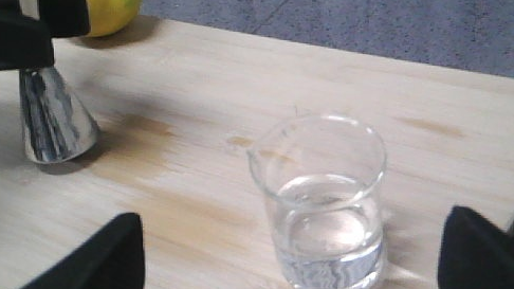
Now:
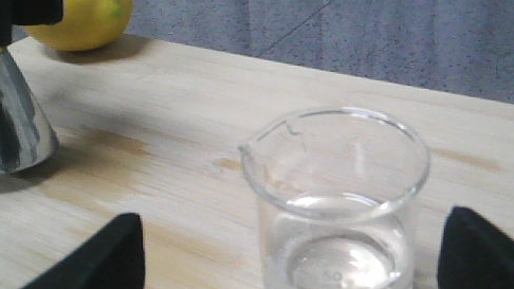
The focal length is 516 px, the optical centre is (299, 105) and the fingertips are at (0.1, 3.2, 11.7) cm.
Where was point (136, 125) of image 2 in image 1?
[160, 108]
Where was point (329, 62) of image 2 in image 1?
[323, 31]
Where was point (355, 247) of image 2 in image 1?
[339, 218]
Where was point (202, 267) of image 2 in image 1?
[226, 229]
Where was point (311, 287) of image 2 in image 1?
[307, 246]
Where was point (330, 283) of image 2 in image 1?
[321, 243]
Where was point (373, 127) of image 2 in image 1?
[348, 129]
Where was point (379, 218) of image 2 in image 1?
[354, 202]
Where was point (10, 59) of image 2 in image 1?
[54, 72]
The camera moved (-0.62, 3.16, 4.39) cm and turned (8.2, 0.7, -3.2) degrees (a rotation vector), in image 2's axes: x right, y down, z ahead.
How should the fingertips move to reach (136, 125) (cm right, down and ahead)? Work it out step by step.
In image 1: (160, 108)
Lens distortion: small
With the camera's turn undone = (160, 108) rotated by (-8.2, -0.7, 3.2) degrees = (150, 174)
Shift in y = 174 - 125 = 49 px
Pixels from centre = 174 - 105 = 69 px
Depth = (focal length * move down - pixels from centre * move ahead) / shift = (516 * 3.16 - 69 * 4.39) / 49 = (1630.56 - 302.91) / 49 = 1327.65 / 49 = 27.1 cm
Right of the camera = (x - centre x) * depth / focal length = (136 - 299) * 27.1 / 516 = -8.6 cm
Down from the camera = (y - centre y) * depth / focal length = (125 - 105) * 27.1 / 516 = 1.1 cm
From the fingertips = (right, down, depth) - fingertips = (-8.6, 1.1, 27.1) - (0.1, 3.2, 11.7) = (-8.7, -2.1, 15.4) cm
Would the fingertips close on that exact spot? no
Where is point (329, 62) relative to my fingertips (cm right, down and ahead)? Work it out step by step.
In image 1: (323, 31)
Lens distortion: small
With the camera's turn undone = (323, 31) rotated by (-8.2, -0.7, 3.2) degrees = (318, 107)
Shift in y = 107 - 62 = 45 px
Pixels from centre = 107 - 105 = 2 px
Depth = (focal length * move down - pixels from centre * move ahead) / shift = (516 * 3.16 - 2 * 4.39) / 45 = (1630.56 - 8.78) / 45 = 1621.78 / 45 = 36.0 cm
Right of the camera = (x - centre x) * depth / focal length = (329 - 299) * 36.0 / 516 = 2.1 cm
Down from the camera = (y - centre y) * depth / focal length = (62 - 105) * 36.0 / 516 = -3.0 cm
From the fingertips = (right, down, depth) - fingertips = (2.1, -3.0, 36.0) - (0.1, 3.2, 11.7) = (2.0, -6.2, 24.3) cm
Would the fingertips close on that exact spot? no
